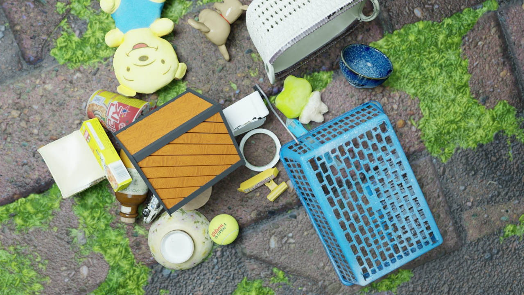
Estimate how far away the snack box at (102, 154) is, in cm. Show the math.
Edge pixels: (85, 120), (124, 188)
Physical span ≈ 15.4 cm
Apparent span = √((124 − 85)² + (188 − 120)²) = 78 px
Focal length ≈ 380 px
Depth = focal length × physical span ÷ apparent span = 380 × 15.4 ÷ 78 = 75.0 cm
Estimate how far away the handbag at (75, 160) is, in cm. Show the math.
Edge pixels: (58, 139), (85, 189)
Physical span ≈ 11.9 cm
Apparent span = √((85 − 58)² + (189 − 139)²) = 57 px
Depth = focal length × physical span ÷ apparent span = 380 × 11.9 ÷ 57 = 79.3 cm
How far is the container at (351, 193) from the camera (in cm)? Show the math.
Edge pixels: (323, 123), (396, 269)
Physical span ≈ 35.3 cm
Apparent span = √((396 − 323)² + (269 − 123)²) = 163 px
Depth = focal length × physical span ÷ apparent span = 380 × 35.3 ÷ 163 = 82.3 cm
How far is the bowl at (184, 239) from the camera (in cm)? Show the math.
Edge pixels: (148, 242), (213, 242)
Physical span ≈ 14.2 cm
Apparent span = 213 − 148 = 65 px
Depth = focal length × physical span ÷ apparent span = 380 × 14.2 ÷ 65 = 83.0 cm
